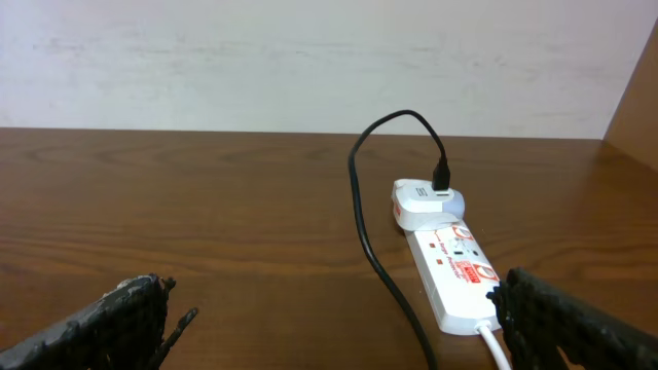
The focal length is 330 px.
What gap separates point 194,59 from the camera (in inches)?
21.57

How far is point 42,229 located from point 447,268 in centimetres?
43.1

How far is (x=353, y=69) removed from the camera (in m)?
0.56

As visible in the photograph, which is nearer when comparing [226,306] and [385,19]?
[226,306]

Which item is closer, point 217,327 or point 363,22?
point 217,327

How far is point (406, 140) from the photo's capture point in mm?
577

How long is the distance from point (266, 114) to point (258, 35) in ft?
0.44

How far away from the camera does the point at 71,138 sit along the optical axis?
1.896ft

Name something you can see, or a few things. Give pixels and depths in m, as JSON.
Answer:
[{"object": "strip", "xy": [452, 269], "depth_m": 0.293}]

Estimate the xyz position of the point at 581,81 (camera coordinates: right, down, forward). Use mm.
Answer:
(450, -179, 581)

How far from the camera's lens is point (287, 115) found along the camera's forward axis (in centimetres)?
60.4

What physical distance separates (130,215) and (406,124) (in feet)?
1.53

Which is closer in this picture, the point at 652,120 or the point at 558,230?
the point at 558,230

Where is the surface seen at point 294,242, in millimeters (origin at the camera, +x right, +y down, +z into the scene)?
(-33, 63, 356)

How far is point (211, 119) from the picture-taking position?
1.982 feet

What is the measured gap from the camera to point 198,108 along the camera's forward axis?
1.946 ft

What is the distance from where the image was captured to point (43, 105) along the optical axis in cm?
58.3

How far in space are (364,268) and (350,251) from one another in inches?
1.08
